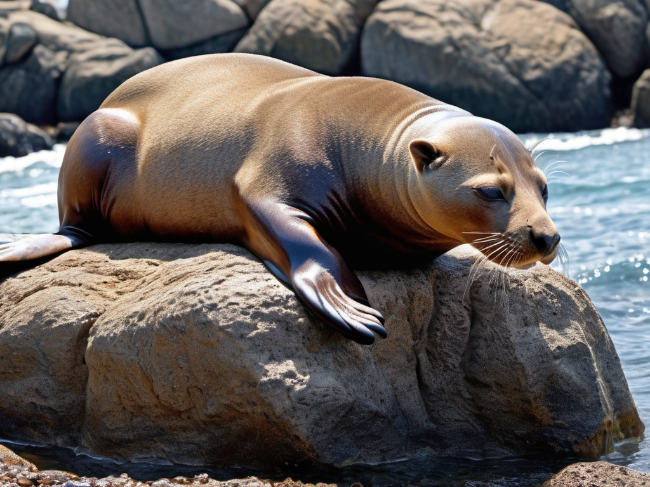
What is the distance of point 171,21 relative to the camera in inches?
786

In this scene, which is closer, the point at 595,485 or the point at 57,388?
the point at 595,485

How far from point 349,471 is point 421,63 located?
51.5 ft

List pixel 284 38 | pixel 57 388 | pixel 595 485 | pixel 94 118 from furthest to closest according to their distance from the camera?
pixel 284 38
pixel 94 118
pixel 57 388
pixel 595 485

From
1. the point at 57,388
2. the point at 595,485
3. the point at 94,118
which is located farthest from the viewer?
the point at 94,118

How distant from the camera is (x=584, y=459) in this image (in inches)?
165

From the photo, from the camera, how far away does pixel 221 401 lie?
3.78 metres

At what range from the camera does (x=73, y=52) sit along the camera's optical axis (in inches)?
765

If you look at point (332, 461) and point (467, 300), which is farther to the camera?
point (467, 300)

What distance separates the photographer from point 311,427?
3691mm

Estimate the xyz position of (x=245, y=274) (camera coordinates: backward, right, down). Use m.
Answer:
(-4.09, -0.36, 0.14)

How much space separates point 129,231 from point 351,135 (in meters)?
1.49

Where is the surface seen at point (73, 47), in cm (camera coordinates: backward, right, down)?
(-1952, -540, -421)

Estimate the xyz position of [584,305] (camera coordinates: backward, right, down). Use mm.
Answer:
(-4688, 1343, 320)

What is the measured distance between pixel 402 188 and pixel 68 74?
1613 centimetres

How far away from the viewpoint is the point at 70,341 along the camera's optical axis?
4.29 metres

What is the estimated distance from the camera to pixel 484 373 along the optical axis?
434cm

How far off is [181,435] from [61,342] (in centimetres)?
80

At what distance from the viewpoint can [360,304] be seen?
3947 millimetres

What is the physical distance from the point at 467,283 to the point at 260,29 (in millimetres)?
15709

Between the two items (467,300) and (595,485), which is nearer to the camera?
(595,485)

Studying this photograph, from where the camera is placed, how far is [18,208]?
12.9 meters

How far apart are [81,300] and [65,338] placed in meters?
0.21
